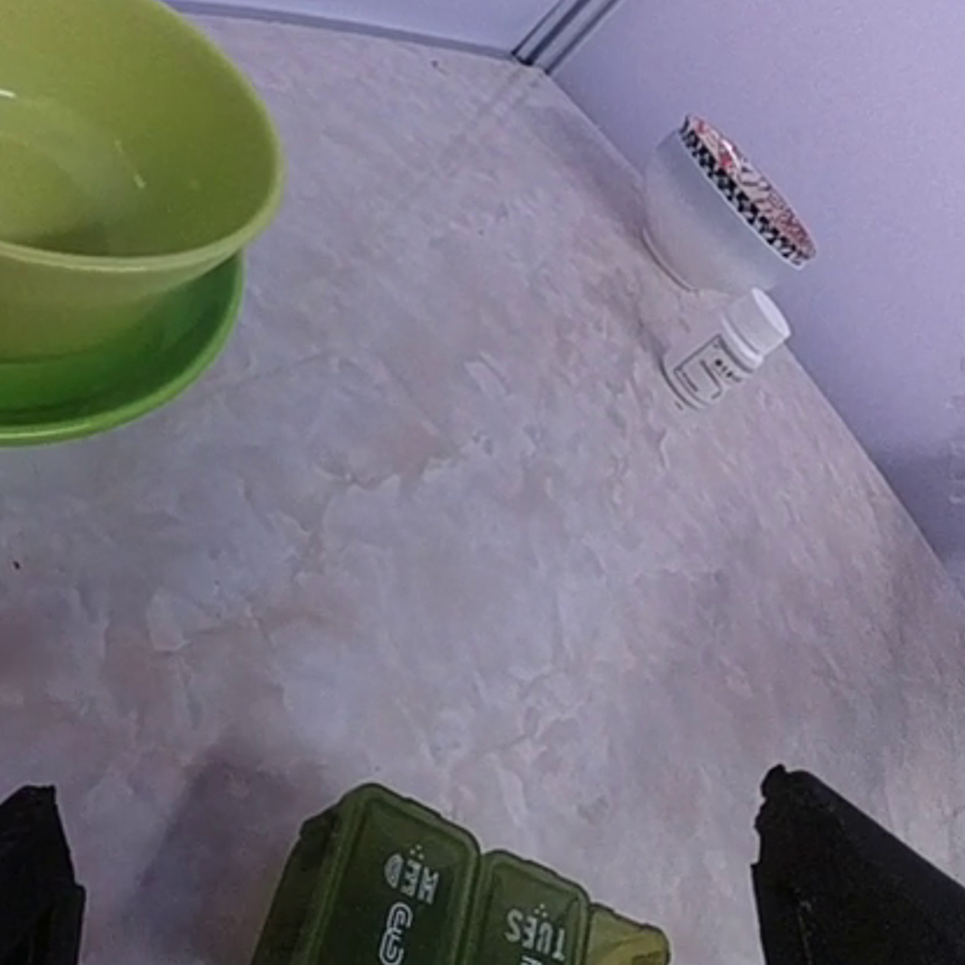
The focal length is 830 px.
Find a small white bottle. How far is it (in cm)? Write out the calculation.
Location: (730, 346)
Edges: (706, 324), (747, 376)
Size in the image = √((747 − 706)² + (376 − 324)²) = 66 px
Real size ≈ 3.1 cm
Distance from the camera = focal length × real size / size in the image = 830 × 3.1 / 66 = 39.0 cm
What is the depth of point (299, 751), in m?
0.155
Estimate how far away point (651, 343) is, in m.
0.399
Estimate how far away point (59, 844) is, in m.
0.093
